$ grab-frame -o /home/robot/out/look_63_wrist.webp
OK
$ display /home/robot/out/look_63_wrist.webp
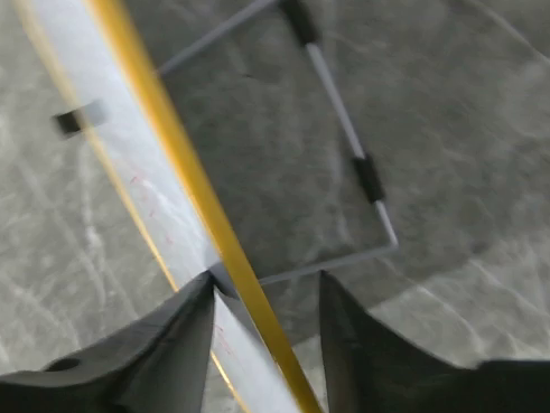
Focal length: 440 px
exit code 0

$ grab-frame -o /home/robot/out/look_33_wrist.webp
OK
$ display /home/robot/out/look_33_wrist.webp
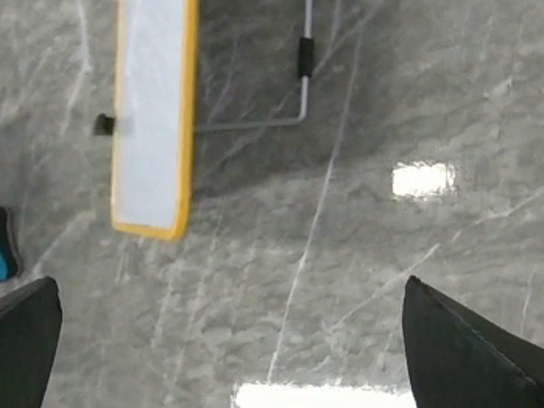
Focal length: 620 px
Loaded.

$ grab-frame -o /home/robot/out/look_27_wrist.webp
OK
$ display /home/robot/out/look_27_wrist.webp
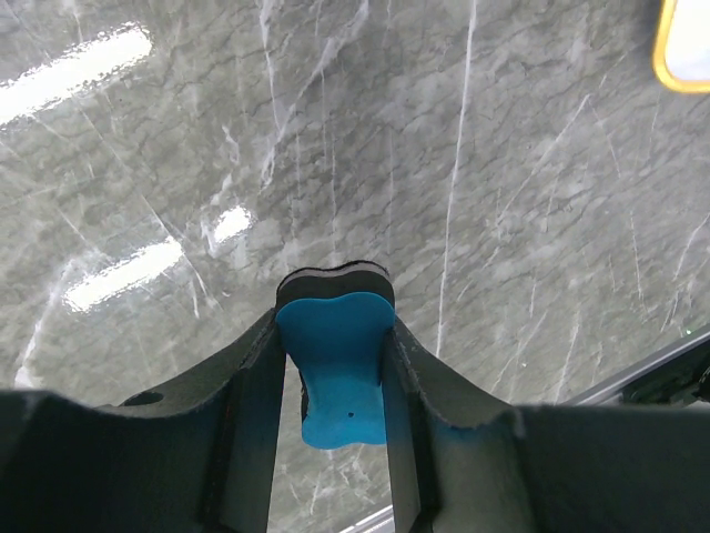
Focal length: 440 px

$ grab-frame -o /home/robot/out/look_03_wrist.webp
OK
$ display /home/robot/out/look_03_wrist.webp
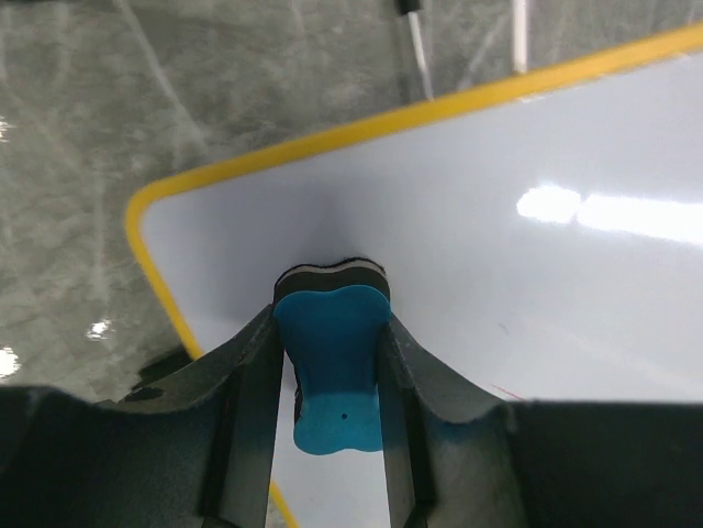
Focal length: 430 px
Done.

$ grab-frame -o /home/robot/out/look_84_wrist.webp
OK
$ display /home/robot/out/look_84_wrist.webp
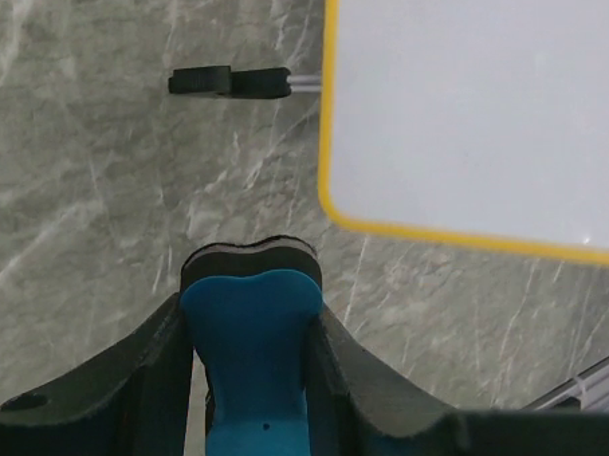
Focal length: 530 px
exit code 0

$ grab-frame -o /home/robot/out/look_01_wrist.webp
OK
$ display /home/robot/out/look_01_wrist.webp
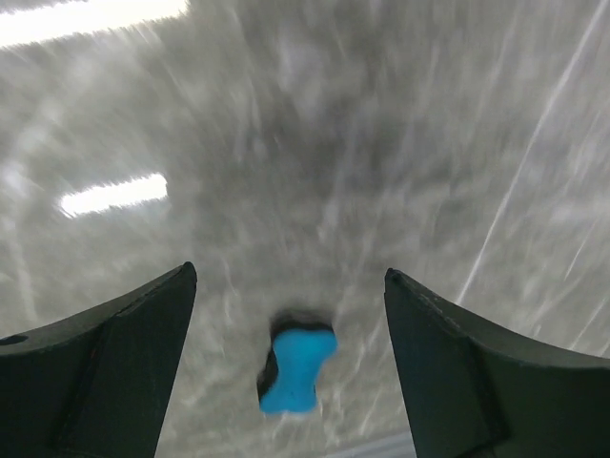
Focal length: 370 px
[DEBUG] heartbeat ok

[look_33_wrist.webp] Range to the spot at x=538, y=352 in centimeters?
9.9

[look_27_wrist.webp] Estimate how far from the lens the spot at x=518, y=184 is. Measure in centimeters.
27.6

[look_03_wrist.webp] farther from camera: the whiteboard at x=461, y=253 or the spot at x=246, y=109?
spot at x=246, y=109

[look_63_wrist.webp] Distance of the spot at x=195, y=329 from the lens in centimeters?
11.4

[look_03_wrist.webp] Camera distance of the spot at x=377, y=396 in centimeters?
14.3

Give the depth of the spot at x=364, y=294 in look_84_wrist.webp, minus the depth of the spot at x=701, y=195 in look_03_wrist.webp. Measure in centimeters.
29.3

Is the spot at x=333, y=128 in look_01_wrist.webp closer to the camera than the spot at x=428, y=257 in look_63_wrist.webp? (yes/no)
yes

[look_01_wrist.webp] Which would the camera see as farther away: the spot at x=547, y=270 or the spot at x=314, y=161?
spot at x=547, y=270

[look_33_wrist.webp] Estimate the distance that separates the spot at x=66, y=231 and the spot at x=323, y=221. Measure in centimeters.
25.0

